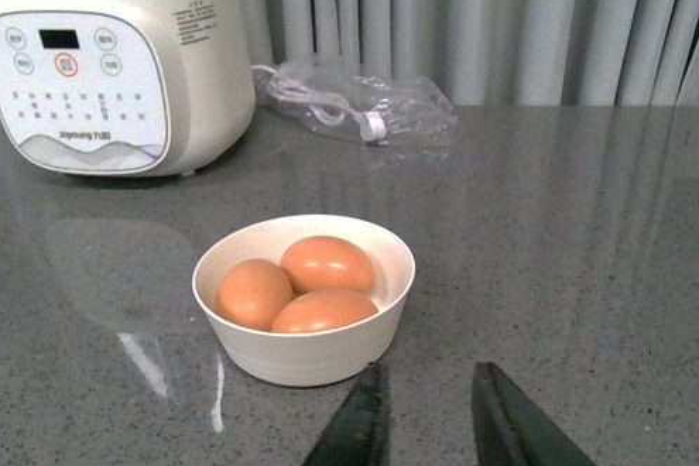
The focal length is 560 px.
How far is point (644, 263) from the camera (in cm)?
38.6
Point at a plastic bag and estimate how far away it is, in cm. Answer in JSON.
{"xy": [338, 102], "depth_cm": 62.5}
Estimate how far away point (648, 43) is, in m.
0.685
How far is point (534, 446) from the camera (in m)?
0.075
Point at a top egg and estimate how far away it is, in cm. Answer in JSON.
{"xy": [319, 261], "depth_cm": 31.7}
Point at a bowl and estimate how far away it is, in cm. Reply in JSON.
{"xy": [304, 360], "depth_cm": 26.5}
